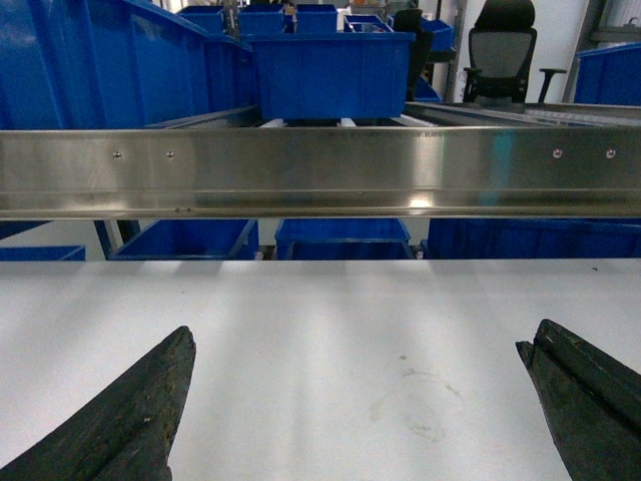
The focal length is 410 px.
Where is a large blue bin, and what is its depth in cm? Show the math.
Pixel: (305, 79)
Edges: (257, 77), (406, 74)
Size in pixels = √((406 − 257)² + (77 − 74)²) = 149 px
Real size ≈ 32.4 cm
Distance from the camera = focal length × real size ÷ size in pixels = 410 × 32.4 ÷ 149 = 89.2 cm
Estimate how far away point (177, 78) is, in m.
0.665
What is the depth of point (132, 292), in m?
0.475
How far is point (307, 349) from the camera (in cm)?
39.3
